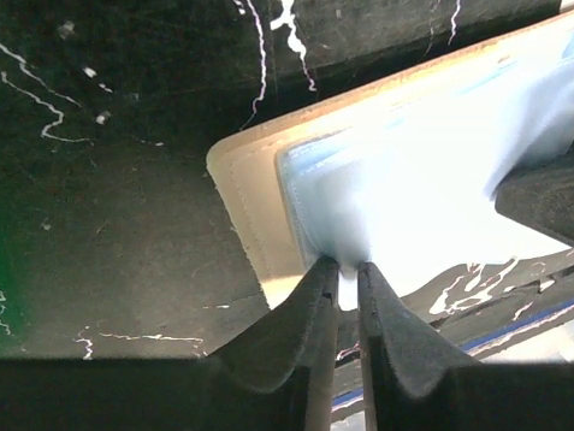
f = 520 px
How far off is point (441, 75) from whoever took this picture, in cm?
I'd say 9.7 cm.
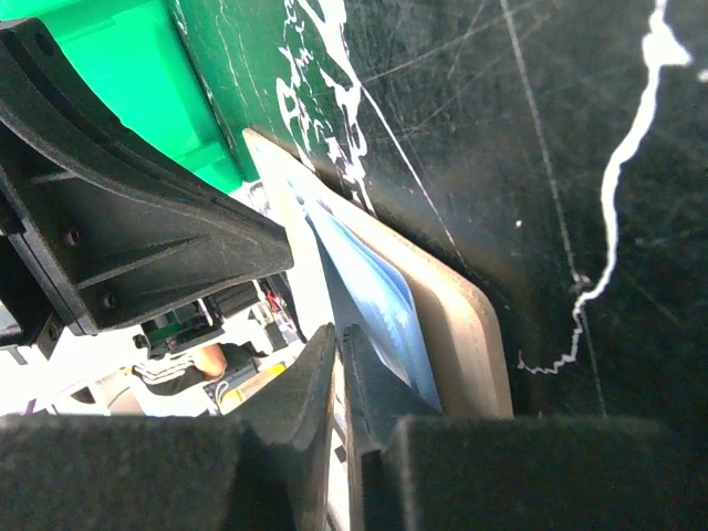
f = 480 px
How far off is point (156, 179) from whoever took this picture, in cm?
I'd say 16.5 cm.
